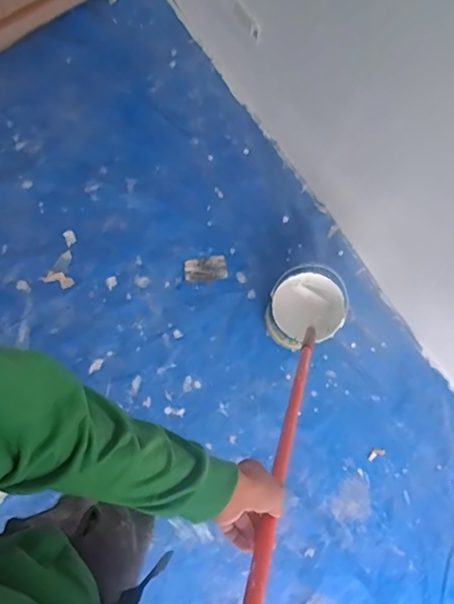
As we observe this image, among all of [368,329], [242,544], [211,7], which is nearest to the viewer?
[242,544]

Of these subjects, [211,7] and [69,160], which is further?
[211,7]

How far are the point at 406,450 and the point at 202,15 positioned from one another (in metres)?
1.40

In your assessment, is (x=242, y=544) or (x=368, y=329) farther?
(x=368, y=329)

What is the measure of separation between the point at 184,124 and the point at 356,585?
129.0 centimetres

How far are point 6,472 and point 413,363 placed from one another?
1.16 metres

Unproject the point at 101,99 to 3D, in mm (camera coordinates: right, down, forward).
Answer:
(-362, -584, 1460)

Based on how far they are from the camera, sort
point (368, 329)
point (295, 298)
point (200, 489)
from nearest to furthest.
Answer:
point (200, 489) < point (295, 298) < point (368, 329)

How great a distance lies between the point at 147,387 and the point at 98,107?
0.81 meters

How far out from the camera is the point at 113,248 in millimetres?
1381

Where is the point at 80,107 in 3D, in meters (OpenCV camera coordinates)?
(-0.423, -0.563, 1.459)

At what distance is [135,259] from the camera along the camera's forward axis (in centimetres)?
139.0

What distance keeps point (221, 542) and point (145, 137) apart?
1098mm

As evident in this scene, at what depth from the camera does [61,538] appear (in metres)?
0.48

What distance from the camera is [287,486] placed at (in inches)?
50.36

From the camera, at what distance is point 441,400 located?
1.31 metres

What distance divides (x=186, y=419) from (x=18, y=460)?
3.205ft

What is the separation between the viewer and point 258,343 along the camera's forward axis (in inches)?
53.53

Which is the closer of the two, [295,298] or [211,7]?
[295,298]

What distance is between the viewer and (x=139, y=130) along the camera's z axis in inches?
56.42

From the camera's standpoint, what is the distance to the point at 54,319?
4.483 feet

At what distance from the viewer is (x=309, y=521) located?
126.5cm

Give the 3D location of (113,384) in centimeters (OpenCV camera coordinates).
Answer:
(-29.6, 21.6, 131.6)
